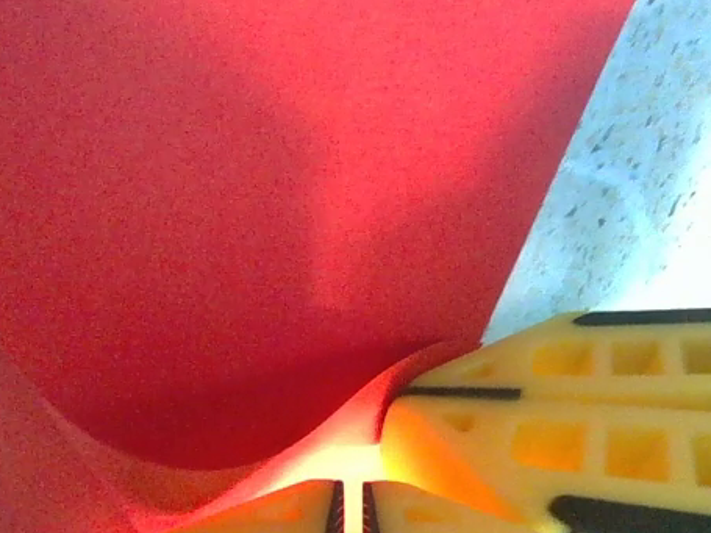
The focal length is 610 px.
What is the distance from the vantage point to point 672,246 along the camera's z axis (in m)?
0.164

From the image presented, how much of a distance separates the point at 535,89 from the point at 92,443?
0.084m

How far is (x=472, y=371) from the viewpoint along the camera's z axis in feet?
0.354

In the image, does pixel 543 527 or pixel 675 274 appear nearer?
pixel 543 527

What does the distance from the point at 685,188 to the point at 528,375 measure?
0.084m

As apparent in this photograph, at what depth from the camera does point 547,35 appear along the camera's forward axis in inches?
3.82

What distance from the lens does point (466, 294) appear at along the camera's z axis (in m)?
0.110

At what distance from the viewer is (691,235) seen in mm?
169

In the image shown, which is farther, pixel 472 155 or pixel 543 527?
pixel 472 155

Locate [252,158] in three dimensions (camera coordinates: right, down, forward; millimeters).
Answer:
(-12, -13, 72)

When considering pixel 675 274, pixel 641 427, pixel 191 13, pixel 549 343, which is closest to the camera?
pixel 191 13

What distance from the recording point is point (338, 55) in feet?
0.245

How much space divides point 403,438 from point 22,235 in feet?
0.221

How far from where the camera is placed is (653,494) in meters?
0.074

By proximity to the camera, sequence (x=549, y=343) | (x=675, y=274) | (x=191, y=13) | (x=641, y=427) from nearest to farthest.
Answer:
(x=191, y=13) < (x=641, y=427) < (x=549, y=343) < (x=675, y=274)

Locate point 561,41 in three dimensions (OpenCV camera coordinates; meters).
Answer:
(0.033, -0.036, 0.100)

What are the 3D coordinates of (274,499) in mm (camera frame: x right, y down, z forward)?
(-11, 31, 79)

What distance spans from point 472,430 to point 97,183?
2.50 inches

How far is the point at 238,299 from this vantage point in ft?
0.255

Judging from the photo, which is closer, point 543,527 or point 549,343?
point 543,527

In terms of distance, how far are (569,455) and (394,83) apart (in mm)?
60

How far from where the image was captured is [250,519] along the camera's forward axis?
7.3cm

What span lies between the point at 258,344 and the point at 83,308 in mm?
25
